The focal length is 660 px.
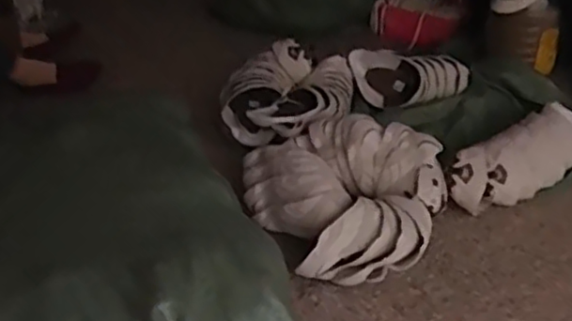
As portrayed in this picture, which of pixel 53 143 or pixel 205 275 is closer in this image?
pixel 205 275

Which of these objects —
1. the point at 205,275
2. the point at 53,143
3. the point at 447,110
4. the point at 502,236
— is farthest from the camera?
the point at 447,110

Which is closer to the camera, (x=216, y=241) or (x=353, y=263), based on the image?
(x=216, y=241)

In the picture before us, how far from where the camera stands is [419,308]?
3.859 feet

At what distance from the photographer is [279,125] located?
1.409m

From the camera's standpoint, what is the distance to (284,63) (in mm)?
1583

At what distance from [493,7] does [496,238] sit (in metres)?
0.669

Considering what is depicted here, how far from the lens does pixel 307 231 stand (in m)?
1.219

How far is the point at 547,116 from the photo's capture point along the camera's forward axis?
1.460 meters

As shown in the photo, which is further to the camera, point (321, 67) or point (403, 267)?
point (321, 67)

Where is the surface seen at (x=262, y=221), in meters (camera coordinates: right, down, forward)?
(-0.046, 0.117, 1.277)

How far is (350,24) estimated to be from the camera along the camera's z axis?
1.958 metres

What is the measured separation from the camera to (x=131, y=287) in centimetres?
77.8

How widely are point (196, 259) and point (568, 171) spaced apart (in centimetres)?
93.9

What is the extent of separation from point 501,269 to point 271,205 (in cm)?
43.9

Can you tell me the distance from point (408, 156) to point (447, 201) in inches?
4.73

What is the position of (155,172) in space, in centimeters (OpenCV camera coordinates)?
(-19.1, 1.7, 95.5)

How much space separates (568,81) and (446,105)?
0.396 metres

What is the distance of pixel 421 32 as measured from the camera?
199.0cm

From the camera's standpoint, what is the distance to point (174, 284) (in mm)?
800

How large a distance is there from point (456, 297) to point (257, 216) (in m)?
0.388

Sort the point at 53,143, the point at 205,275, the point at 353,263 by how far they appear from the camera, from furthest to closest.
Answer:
1. the point at 353,263
2. the point at 53,143
3. the point at 205,275

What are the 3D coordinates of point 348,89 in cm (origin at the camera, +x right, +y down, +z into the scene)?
(15.6, -17.7, 164.1)
